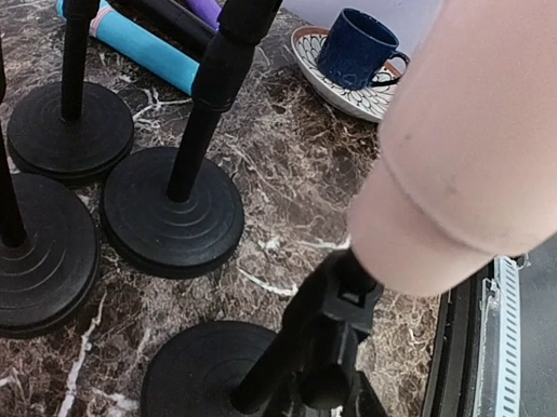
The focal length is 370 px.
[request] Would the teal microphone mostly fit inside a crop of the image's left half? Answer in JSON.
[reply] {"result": "yes"}
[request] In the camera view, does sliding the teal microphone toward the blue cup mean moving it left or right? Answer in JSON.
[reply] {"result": "right"}
